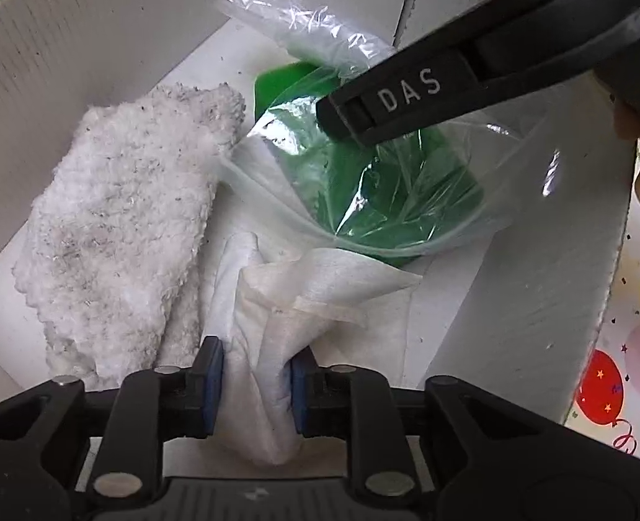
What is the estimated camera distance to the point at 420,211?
0.19 metres

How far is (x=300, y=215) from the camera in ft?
0.61

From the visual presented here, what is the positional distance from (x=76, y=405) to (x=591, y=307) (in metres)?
0.12

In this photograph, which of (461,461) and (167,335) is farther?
(167,335)

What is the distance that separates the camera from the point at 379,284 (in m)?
0.15

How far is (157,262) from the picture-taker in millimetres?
173

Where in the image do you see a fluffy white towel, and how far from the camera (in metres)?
(129, 220), 0.178 metres

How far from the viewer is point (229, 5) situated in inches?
7.28

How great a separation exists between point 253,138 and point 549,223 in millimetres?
125

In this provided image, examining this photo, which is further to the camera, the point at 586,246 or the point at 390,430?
the point at 586,246

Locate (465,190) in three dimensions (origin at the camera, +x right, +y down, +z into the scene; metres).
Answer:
(0.063, -0.029, 0.193)

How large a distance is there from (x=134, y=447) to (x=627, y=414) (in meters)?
0.25

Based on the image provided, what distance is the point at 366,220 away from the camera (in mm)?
185

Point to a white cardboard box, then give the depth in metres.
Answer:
(111,28), 0.182 metres

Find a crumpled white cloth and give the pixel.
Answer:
(296, 294)

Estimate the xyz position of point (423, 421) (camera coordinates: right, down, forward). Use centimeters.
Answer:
(2.3, 3.5, 9.5)

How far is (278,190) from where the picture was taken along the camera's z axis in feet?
0.61

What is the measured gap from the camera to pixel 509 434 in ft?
0.26

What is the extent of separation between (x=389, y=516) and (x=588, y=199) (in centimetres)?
13.1

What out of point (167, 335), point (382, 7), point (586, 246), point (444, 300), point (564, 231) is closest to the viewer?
point (586, 246)
